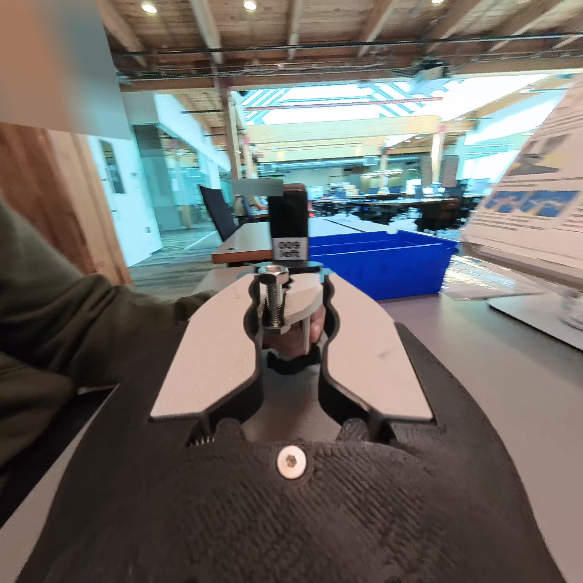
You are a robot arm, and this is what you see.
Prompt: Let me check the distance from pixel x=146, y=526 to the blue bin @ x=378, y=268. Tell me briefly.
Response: ~0.446 meters

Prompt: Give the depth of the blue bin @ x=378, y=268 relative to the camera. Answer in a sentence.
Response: It's about 0.441 meters away.

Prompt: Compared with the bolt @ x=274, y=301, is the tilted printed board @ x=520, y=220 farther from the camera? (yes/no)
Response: Yes.

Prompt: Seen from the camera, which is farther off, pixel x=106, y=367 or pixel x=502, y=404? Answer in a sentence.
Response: Pixel x=106, y=367 is more distant.

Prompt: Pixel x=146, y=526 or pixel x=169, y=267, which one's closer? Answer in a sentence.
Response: Pixel x=146, y=526 is closer.

